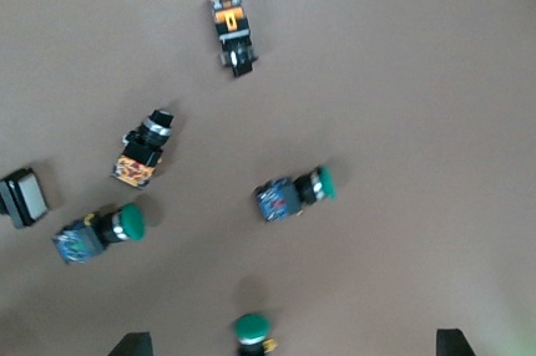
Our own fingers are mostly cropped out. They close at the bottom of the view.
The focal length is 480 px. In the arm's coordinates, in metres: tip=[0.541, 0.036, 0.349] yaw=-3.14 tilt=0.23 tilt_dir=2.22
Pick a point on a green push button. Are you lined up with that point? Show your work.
Green push button: at (251, 337)
Spot straight below the gripper: (265, 123)
Error right in the image ~ -0.026 m
Error up in the image ~ -0.234 m
Image right, in the arm's axes = (cos(yaw), sin(yaw)) = (cos(-3.14), sin(-3.14)) = (-1.000, -0.002)
Image up, in the arm's axes = (-sin(yaw), cos(yaw)) = (0.002, -1.000)
Move = error right * image right + error up * image up = -0.026 * (-1.000, -0.002) + (-0.234) * (0.002, -1.000) = (0.026, 0.234) m
New position = tip + move = (0.541, 0.036) + (0.026, 0.234) = (0.567, 0.270) m
Length of the move = sqrt(0.026**2 + 0.234**2) = 0.235 m
Lined up (within 0.02 m)? 0.235 >= 0.02, so no
